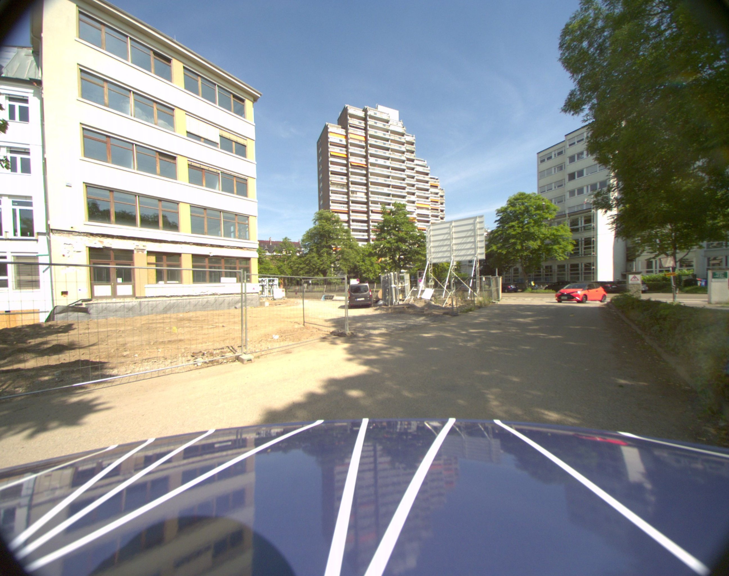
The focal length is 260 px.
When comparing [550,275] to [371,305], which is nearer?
[371,305]

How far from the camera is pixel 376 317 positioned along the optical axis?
47.3 ft

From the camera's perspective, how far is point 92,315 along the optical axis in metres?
17.0

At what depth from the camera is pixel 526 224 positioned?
3862 centimetres

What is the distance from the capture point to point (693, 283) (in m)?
29.6

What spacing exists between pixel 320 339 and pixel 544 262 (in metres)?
47.4

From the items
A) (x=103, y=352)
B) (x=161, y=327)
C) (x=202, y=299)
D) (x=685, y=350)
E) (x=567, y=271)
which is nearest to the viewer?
(x=685, y=350)

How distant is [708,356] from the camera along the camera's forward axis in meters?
3.23

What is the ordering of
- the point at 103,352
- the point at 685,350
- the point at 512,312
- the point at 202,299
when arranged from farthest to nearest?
the point at 202,299
the point at 512,312
the point at 103,352
the point at 685,350

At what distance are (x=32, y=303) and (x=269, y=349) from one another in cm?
2528

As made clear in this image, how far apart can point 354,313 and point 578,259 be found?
132ft

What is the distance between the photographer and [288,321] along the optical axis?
13.4m

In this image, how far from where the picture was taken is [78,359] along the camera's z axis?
641cm

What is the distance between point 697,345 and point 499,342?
392 cm

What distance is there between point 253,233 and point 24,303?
1705cm

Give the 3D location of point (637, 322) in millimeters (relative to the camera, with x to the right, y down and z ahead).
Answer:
(8248, 951, 7781)

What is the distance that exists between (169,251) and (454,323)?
2188 cm

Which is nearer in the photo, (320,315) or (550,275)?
(320,315)

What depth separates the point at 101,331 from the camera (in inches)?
420

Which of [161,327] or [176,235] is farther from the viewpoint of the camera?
[176,235]

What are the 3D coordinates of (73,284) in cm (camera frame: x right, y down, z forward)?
(-1874, -40, 1642)

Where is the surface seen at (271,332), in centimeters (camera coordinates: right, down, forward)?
(-362, 160, 984)

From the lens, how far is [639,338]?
6.69m
